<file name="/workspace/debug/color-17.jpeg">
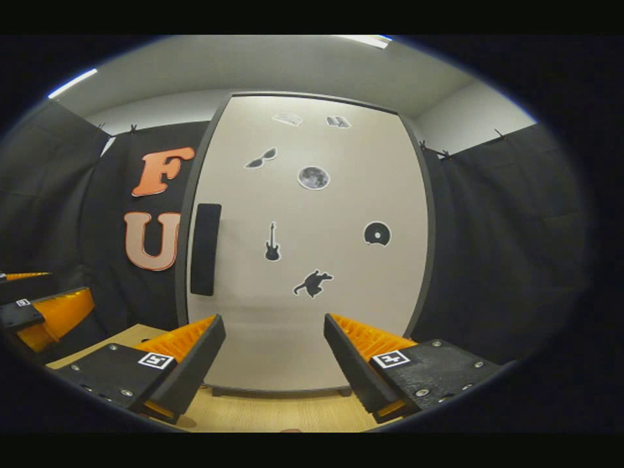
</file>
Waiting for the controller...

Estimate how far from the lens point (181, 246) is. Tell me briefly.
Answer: Roughly 23.8 cm.
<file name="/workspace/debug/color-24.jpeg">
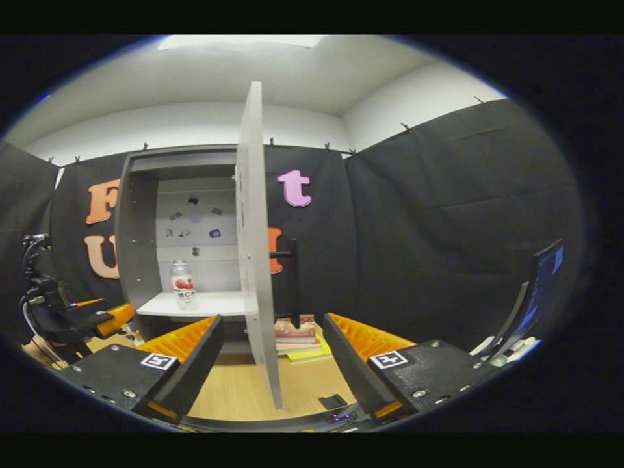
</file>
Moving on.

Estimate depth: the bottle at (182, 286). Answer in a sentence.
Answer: The bottle at (182, 286) sits about 52.5 cm away.
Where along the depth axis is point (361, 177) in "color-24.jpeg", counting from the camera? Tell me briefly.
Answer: Close to 122.1 cm.
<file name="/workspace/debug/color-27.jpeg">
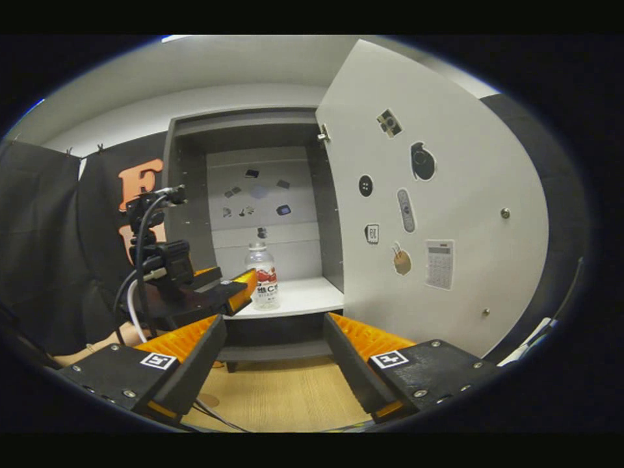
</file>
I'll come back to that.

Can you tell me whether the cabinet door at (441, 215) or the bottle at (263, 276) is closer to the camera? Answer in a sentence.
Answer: I'd say the cabinet door.
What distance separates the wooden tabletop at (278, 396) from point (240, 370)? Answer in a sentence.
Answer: I get 18.5 cm.
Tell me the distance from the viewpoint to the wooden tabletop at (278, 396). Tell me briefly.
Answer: Roughly 39.4 cm from the viewpoint.
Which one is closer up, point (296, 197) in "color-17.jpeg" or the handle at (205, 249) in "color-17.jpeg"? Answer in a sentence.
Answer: That's the handle at (205, 249) in "color-17.jpeg".
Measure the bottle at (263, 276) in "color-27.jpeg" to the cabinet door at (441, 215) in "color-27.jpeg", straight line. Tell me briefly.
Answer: Around 39.4 cm, point to point.
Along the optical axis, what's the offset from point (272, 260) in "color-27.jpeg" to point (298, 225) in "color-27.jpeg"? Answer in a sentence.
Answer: Point (298, 225) in "color-27.jpeg" is 31.7 cm farther back.
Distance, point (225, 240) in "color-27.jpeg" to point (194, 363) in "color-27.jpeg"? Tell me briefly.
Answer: ~70.0 cm
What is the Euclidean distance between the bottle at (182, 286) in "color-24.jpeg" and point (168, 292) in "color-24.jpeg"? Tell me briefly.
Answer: Somewhere around 32.1 cm.
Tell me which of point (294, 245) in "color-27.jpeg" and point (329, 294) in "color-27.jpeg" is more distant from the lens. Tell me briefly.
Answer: Probably point (294, 245) in "color-27.jpeg".
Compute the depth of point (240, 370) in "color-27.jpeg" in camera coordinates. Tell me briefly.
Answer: Roughly 50.9 cm.
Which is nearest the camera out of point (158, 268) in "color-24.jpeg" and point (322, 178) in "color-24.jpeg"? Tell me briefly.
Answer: point (158, 268) in "color-24.jpeg"
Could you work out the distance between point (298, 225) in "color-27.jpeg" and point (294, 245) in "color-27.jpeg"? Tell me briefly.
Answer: Best guess: 8.9 cm.
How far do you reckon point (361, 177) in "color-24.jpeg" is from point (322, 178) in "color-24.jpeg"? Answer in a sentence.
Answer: I get 25.3 cm.
